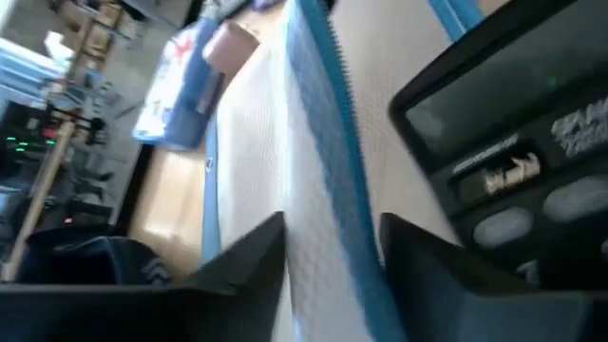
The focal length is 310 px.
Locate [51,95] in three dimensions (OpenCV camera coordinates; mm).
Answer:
(-3017, -929, 3603)

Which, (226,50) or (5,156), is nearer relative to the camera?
(226,50)

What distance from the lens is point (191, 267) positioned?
290 mm

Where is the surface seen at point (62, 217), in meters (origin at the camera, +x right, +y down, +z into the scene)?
(-1.914, 0.339, 2.385)

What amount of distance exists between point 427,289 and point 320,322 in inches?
1.49

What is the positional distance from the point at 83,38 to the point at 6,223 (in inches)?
95.36

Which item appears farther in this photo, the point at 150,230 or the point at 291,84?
the point at 150,230

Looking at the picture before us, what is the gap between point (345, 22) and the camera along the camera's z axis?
24.4cm

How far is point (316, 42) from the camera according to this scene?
10.8 centimetres

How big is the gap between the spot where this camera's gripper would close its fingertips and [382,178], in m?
0.08

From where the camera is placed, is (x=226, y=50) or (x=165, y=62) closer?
(x=226, y=50)

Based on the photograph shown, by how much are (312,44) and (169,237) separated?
0.994 ft

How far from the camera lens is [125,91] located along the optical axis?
3989 millimetres

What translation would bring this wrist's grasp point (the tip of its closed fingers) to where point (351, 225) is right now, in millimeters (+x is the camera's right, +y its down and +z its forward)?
(5, -2, -10)

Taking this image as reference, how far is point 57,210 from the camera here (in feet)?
7.83

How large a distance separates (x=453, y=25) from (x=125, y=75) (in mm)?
4767

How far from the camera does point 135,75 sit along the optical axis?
3986mm

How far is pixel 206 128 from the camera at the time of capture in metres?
0.36

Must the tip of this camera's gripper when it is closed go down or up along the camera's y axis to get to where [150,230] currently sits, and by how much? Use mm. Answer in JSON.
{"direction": "down", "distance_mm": 52}

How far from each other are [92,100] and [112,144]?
0.69 meters

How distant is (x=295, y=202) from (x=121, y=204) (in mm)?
437

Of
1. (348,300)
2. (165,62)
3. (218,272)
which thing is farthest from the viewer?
(165,62)

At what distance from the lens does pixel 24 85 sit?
3457 mm

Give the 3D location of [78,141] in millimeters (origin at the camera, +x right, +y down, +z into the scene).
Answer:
(-2652, -381, 3541)

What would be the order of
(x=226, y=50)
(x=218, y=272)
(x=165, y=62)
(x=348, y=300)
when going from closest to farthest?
1. (x=218, y=272)
2. (x=348, y=300)
3. (x=226, y=50)
4. (x=165, y=62)

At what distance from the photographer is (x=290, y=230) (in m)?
0.10

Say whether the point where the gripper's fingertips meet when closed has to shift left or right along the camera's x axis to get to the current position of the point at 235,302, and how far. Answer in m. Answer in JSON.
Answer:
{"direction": "left", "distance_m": 0.023}
